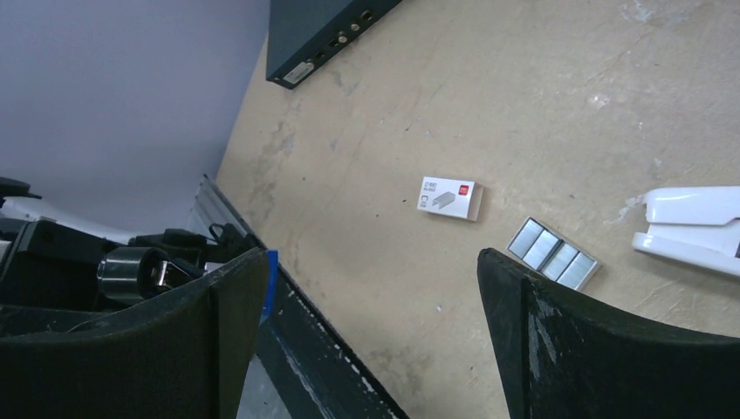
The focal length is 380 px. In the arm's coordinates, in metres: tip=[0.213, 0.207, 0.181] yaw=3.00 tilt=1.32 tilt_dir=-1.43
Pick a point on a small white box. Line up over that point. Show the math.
Small white box: at (450, 197)
Spot straight below the gripper: (552, 288)
Error right in the picture ≈ -0.066 m
Error up in the picture ≈ 0.079 m
Picture right, in the arm's axes = (cos(yaw), sin(yaw)) = (cos(3.00), sin(3.00)) = (-0.990, 0.141)
Picture up, in the arm's axes = (-sin(yaw), cos(yaw)) = (-0.141, -0.990)
Move = error right × picture right + error up × picture up = -0.066 × (-0.990, 0.141) + 0.079 × (-0.141, -0.990) = (0.054, -0.088) m
Goal = tip + move = (0.213, 0.207) + (0.054, -0.088) = (0.267, 0.119) m
Distance to move = √(0.054² + (-0.088)²) = 0.103 m
Lined up before the move (within 0.02 m)? 0.103 ≥ 0.02, so no
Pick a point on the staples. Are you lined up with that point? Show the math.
Staples: at (553, 254)
Spot straight below the gripper: (552, 288)
Error right in the picture ≈ 0.008 m
Error up in the picture ≈ 0.021 m
Picture right, in the arm's axes = (cos(yaw), sin(yaw)) = (cos(3.00), sin(3.00)) = (-0.990, 0.141)
Picture up, in the arm's axes = (-sin(yaw), cos(yaw)) = (-0.141, -0.990)
Move = error right × picture right + error up × picture up = 0.008 × (-0.990, 0.141) + 0.021 × (-0.141, -0.990) = (-0.011, -0.020) m
Goal = tip + move = (0.213, 0.207) + (-0.011, -0.020) = (0.202, 0.187) m
Distance to move = √((-0.011)² + (-0.020)²) = 0.023 m
Lined up (within 0.02 m)? 0.023 ≥ 0.02, so no
